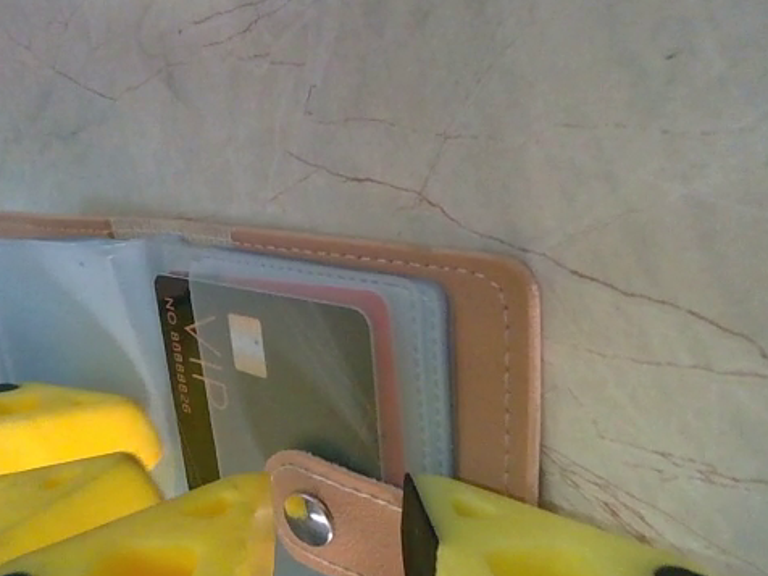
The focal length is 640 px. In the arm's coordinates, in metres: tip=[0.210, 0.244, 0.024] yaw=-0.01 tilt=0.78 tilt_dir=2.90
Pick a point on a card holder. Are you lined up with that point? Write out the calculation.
Card holder: at (486, 346)
Going straight down, the gripper lands at: (370, 485)
Offset right in the image ≈ 0.015 m
Offset up in the image ≈ 0.026 m
Image right, in the arm's axes = (cos(yaw), sin(yaw)) = (cos(-0.01), sin(-0.01)) = (1.000, -0.010)
Image up, in the arm's axes = (-sin(yaw), cos(yaw)) = (0.010, 1.000)
Move = offset right * image right + offset up * image up = 0.015 * (1.000, -0.010) + 0.026 * (0.010, 1.000) = (0.015, 0.026) m
Target = tip + move = (0.210, 0.244) + (0.015, 0.026) = (0.225, 0.270) m
Length of the move = sqrt(0.015^2 + 0.026^2) = 0.030 m
Lined up (within 0.02 m)? 0.030 >= 0.02, so no
